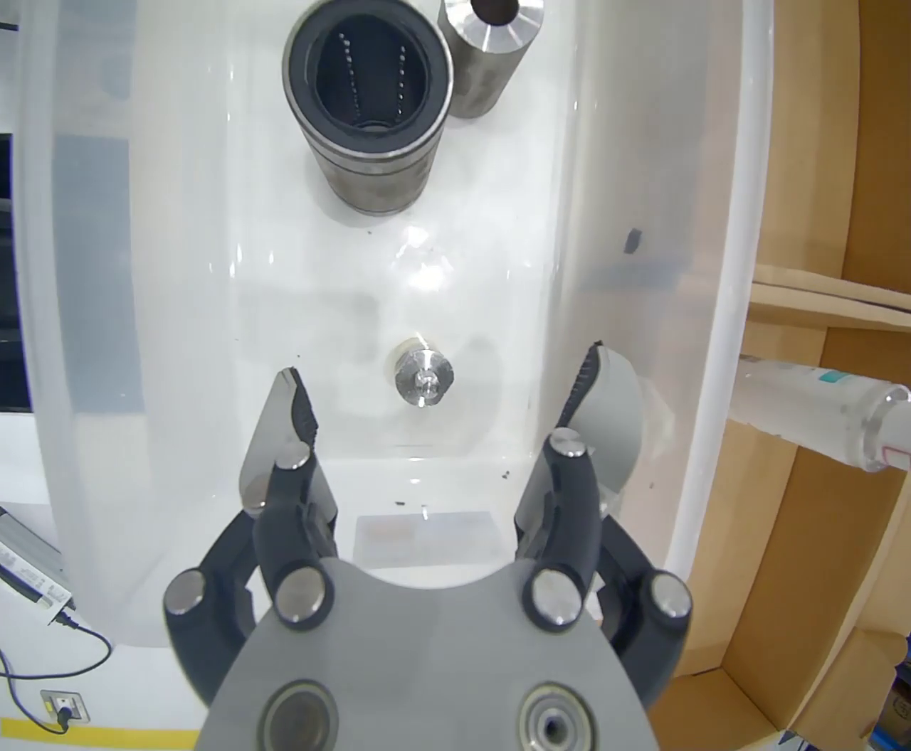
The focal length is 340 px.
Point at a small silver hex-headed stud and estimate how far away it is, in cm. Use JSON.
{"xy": [423, 377], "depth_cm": 14.0}
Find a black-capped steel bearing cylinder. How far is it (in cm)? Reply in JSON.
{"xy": [367, 107], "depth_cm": 14.4}
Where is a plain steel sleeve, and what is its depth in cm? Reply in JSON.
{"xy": [487, 57], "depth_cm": 12.0}
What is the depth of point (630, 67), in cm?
13.4
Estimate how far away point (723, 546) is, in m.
0.24
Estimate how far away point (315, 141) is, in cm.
10.1
